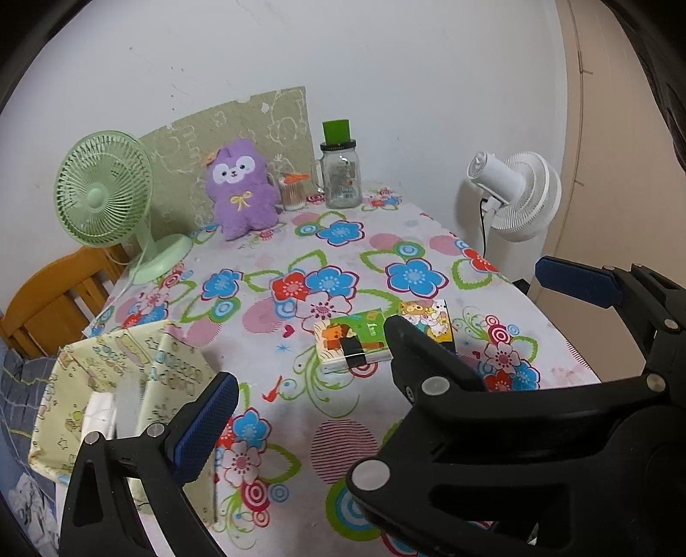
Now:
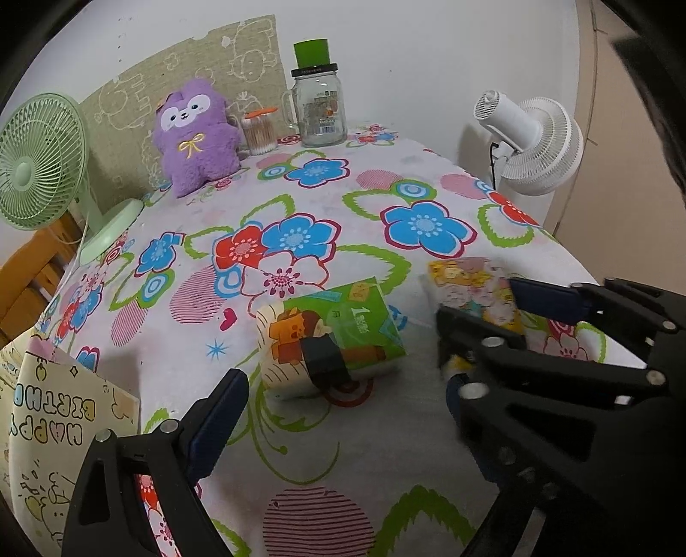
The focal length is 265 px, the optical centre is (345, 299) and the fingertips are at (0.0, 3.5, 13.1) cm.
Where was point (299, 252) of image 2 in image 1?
[332, 292]
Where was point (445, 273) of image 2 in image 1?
[407, 308]
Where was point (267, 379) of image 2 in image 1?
[322, 358]
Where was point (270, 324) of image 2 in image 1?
[322, 330]
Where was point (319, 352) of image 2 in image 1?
[350, 345]
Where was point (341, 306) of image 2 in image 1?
[361, 322]
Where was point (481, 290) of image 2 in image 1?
[429, 317]
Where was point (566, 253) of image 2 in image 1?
[516, 291]
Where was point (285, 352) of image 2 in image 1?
[331, 344]
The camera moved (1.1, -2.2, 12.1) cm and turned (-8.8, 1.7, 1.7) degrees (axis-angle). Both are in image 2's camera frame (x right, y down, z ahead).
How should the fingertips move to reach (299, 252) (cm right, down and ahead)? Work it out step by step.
Same point in image 1: (332, 292)
Lens distortion: too large to triangulate
Estimated depth: about 21.0 cm
Right of the camera: about -3.7 cm
Down from the camera: about -3.9 cm
From the fingertips = (right, down, depth) - fingertips = (-3.7, -3.9, 21.0) - (0.0, 3.5, 13.1) = (-3.7, -7.4, 7.9) cm
Between the fingers? no
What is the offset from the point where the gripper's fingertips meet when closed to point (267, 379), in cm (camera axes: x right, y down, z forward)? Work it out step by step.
Same point in image 1: (322, 358)
Lens distortion: small
Without the rotation = (322, 358) rotated by (8.8, -1.7, -1.7) degrees = (316, 317)
Parallax in y = 317 - 379 = -62 px
Pixels from centre = 317 - 299 = 18 px
Depth = (focal length * move down - pixels from centre * move ahead) / parallax = (265 * (-2.2) - 18 * 12.1) / (-62) = (-583 - 217.8) / (-62) = -800.8 / (-62) = 12.9 cm
Right of the camera: about -4.1 cm
Down from the camera: about 4.2 cm
From the fingertips = (right, down, depth) - fingertips = (-4.1, 4.2, 12.9) - (0.0, 3.5, 13.1) = (-4.1, 0.7, -0.2) cm
Between the fingers? maybe
